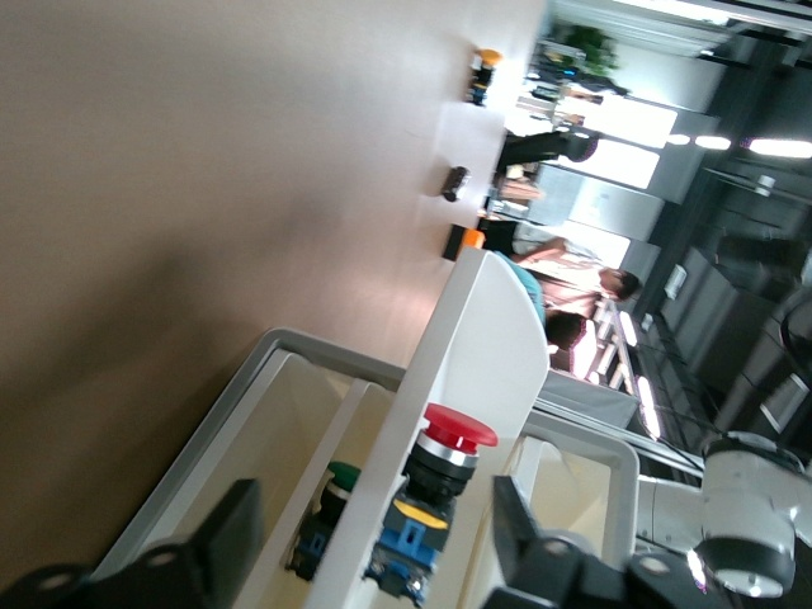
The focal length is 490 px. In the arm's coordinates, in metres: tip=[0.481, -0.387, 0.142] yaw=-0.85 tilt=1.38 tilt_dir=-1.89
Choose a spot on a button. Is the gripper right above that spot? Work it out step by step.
Button: pixel (437, 476)
Spot straight below the gripper: (18, 353)
Offset right in the picture ≈ 0.019 m
Offset up in the picture ≈ -0.042 m
Picture right, in the arm's axes = (cos(yaw), sin(yaw)) = (cos(-0.85), sin(-0.85)) = (0.660, -0.751)
Picture up, in the arm's axes = (-sin(yaw), cos(yaw)) = (0.751, 0.660)
Move = offset right · picture right + offset up · picture up = 0.019 · (0.660, -0.751) + (-0.042) · (0.751, 0.660) = (-0.019, -0.042) m
New position = tip + move = (0.481, -0.387) + (-0.019, -0.042) = (0.462, -0.429) m
Distance to move = √((-0.019)² + (-0.042)²) = 0.046 m
Lined up (within 0.02 m)? 0.046 ≥ 0.02, so no
